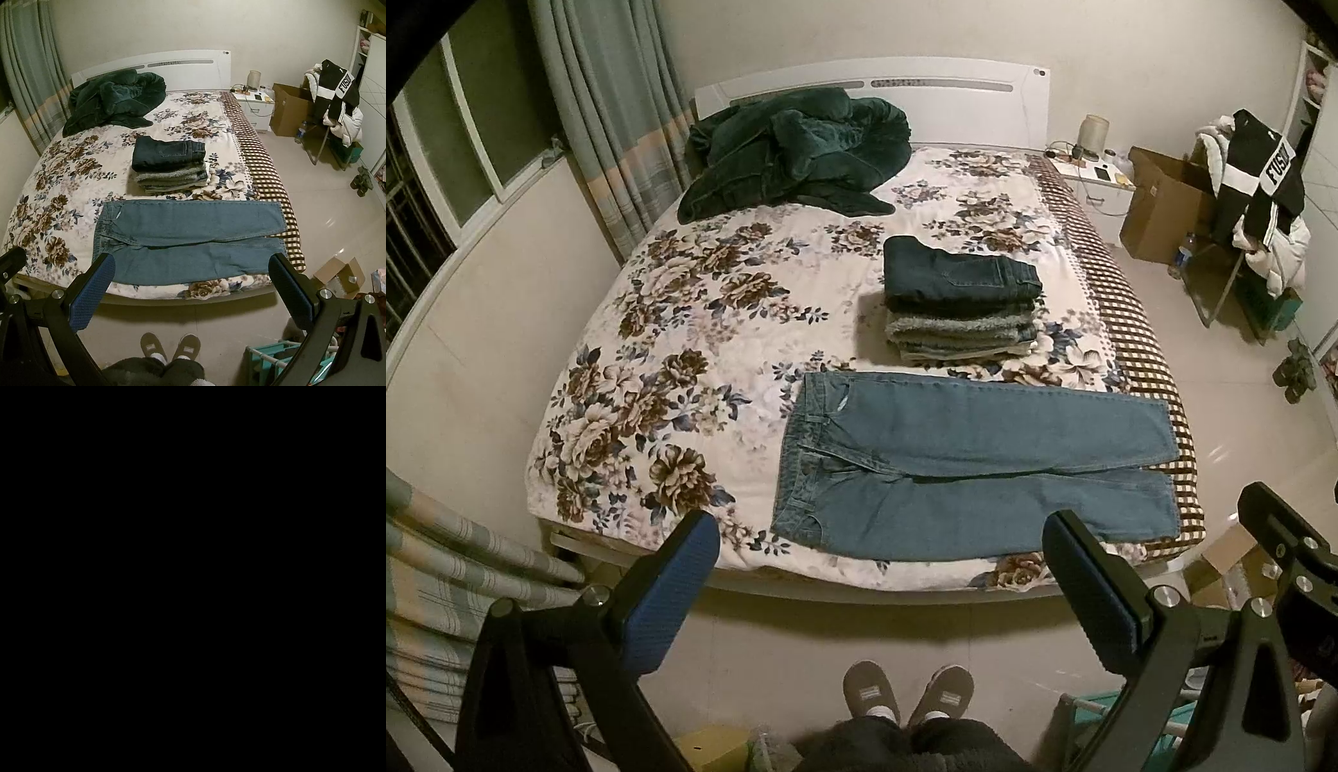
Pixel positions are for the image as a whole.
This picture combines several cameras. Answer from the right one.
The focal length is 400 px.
Is the floral-quilted bed at (664, 360) in excess of 40 centimetres from the lens? Write 1 for yes and 0 for no.

1

Is the point at (986, 200) in excess of 200 centimetres from the lens? Write 1 for yes and 0 for no.

0

Is the point at (1112, 540) in excess of 40 centimetres from the lens? Write 1 for yes and 0 for no.

1

Is the point at (1164, 455) in excess of 35 centimetres from the lens? Write 1 for yes and 0 for no.

1

